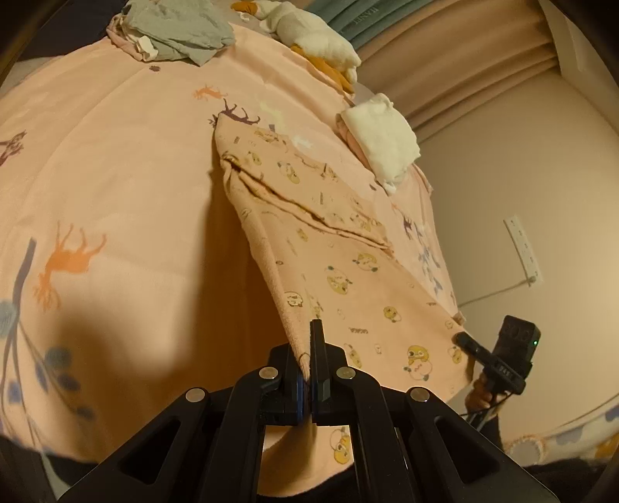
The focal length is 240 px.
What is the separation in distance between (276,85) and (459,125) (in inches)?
60.39

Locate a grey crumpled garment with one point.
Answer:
[181,30]

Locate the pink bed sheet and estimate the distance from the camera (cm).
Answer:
(115,193), 16.0 cm

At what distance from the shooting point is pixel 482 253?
1.065 meters

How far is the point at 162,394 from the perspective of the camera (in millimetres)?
134

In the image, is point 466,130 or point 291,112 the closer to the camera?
point 291,112

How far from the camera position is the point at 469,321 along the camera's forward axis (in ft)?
3.409

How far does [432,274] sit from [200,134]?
72.3 centimetres

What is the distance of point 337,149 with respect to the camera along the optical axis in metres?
0.565

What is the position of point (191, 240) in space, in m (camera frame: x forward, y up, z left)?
(0.205, 0.023, 0.110)

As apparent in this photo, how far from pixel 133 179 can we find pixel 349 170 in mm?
492

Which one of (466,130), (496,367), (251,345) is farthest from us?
(466,130)

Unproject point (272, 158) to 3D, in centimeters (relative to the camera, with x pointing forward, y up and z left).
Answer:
(31.7, 15.5, 5.1)

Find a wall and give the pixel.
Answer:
(522, 193)

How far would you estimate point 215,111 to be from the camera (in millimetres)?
305

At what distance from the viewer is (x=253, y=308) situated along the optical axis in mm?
225

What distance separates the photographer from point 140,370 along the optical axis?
5.12 inches

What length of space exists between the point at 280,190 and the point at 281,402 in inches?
10.30

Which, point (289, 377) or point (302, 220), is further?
point (302, 220)

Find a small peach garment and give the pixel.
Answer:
[348,271]

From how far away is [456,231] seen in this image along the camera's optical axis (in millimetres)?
1209
